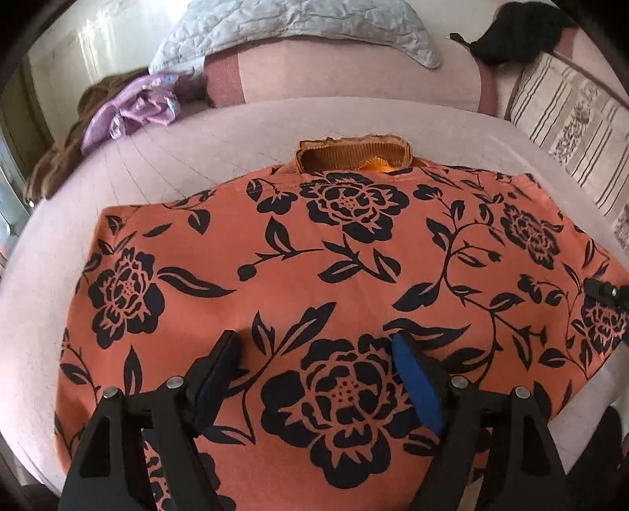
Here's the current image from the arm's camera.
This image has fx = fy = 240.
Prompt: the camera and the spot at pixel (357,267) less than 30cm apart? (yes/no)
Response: yes

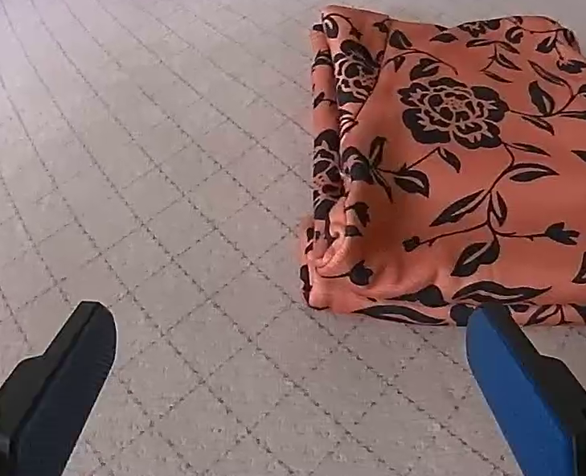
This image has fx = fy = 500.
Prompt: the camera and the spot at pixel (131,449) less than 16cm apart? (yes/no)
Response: no

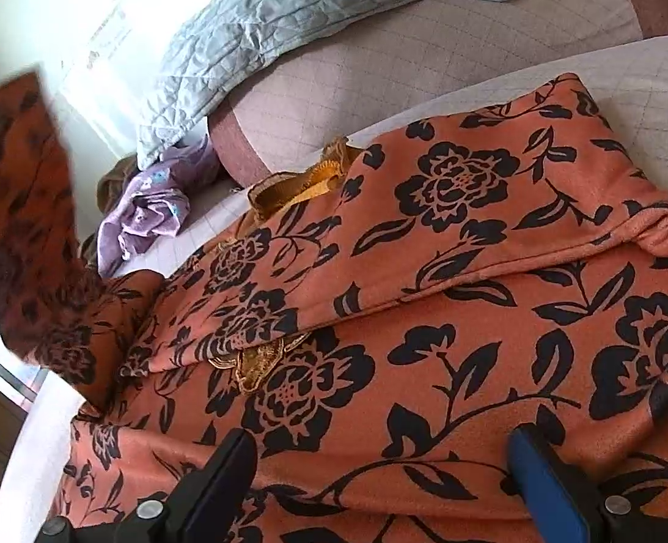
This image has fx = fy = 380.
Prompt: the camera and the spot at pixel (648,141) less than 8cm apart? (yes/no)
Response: no

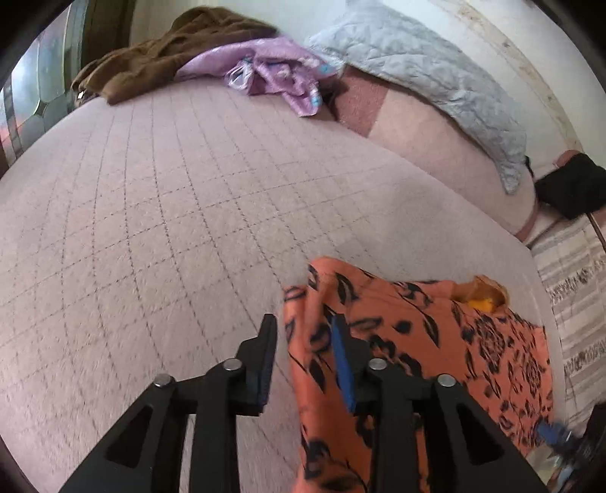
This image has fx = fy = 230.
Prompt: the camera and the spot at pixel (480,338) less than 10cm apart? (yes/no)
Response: no

